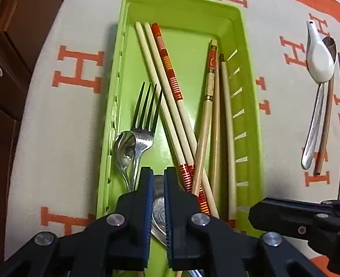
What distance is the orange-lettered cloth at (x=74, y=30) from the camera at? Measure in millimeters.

204mm

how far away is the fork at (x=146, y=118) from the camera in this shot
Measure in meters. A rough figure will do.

0.20m

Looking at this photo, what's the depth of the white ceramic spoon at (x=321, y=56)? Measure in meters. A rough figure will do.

0.25m

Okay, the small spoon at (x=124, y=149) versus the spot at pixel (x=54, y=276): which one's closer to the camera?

the spot at pixel (x=54, y=276)

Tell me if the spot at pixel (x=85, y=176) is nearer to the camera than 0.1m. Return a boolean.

false

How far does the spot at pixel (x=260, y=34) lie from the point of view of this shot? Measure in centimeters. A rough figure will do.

26cm

